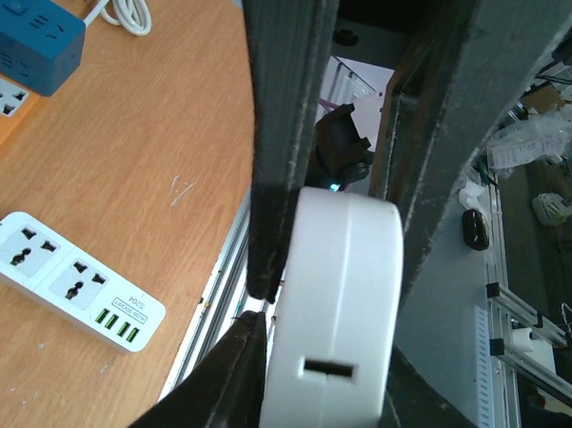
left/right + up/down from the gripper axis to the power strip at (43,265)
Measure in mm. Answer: 220 millimeters left / 114 millimeters down
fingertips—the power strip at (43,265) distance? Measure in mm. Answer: Approximately 305 millimeters
